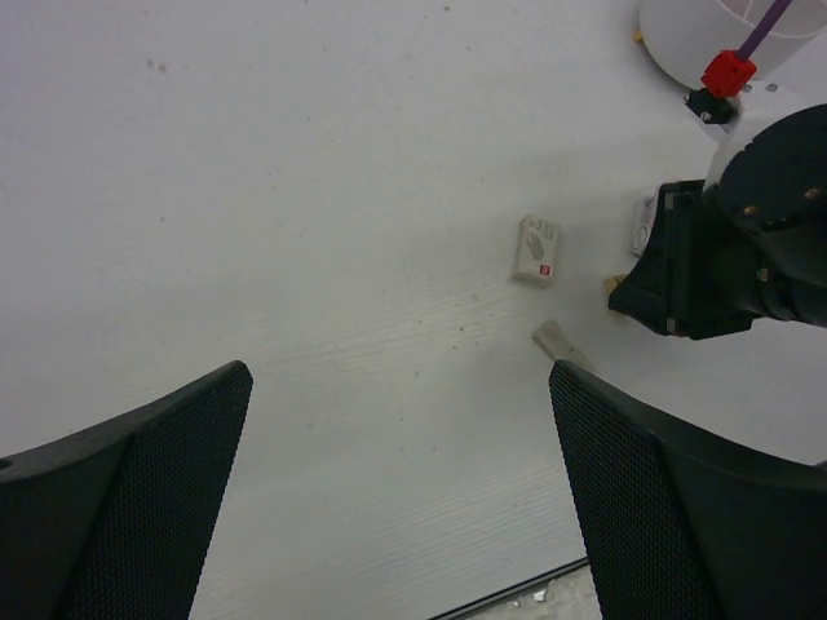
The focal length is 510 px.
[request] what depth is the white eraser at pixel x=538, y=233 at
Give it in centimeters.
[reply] 41.2 cm.
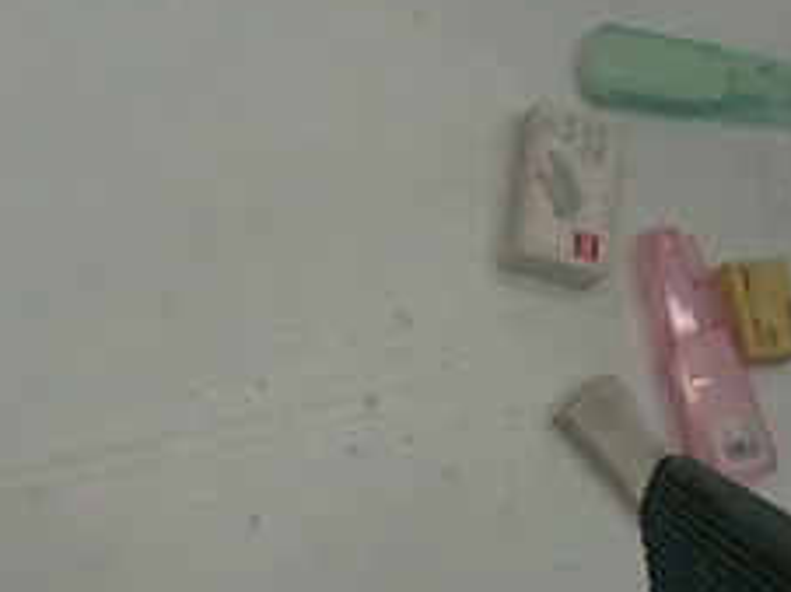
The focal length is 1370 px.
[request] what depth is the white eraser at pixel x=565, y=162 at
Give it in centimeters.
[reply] 42.7 cm.
